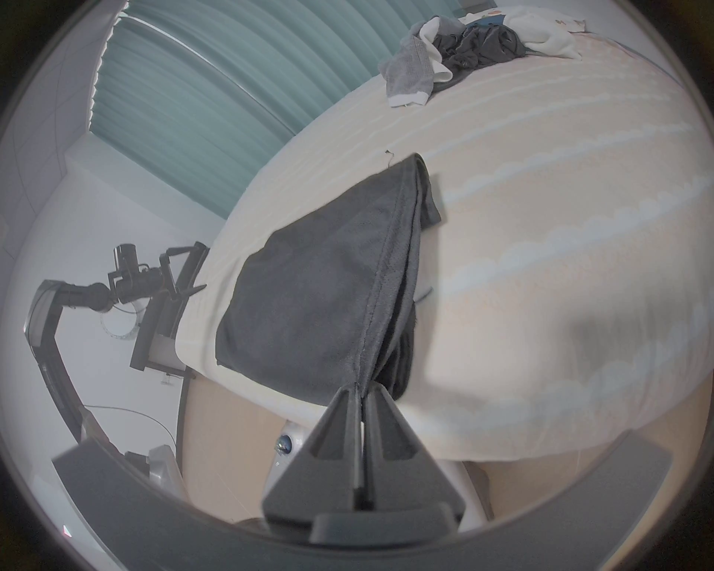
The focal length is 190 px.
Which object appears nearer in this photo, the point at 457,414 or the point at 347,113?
the point at 457,414

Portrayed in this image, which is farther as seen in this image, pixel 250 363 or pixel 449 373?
pixel 250 363

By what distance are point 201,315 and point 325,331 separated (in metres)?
0.597

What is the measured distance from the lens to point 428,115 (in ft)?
0.691

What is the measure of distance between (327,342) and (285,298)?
0.078m

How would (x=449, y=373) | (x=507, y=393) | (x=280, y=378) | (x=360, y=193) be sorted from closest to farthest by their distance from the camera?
(x=507, y=393)
(x=449, y=373)
(x=280, y=378)
(x=360, y=193)

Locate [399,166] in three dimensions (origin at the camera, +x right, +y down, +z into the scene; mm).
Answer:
(38, -106, 153)

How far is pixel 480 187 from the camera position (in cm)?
12.3

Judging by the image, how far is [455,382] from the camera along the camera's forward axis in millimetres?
87

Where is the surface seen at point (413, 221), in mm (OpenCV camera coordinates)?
(40, -44, 127)

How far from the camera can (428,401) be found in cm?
9.1

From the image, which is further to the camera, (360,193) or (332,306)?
(360,193)

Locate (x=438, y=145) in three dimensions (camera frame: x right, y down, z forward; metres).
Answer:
(0.089, -0.152, 0.171)

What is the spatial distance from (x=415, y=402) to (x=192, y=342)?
2.236ft

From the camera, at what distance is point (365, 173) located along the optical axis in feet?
0.759

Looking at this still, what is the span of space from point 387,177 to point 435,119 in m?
0.148

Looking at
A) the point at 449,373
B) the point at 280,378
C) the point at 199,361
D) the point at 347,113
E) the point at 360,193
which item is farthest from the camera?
the point at 347,113

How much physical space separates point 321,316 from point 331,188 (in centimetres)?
21.3

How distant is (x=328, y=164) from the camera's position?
33.2 cm

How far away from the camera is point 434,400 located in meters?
0.090

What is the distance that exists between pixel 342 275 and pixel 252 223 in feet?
1.609

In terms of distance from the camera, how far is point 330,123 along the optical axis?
560 millimetres

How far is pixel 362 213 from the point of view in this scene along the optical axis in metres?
0.167
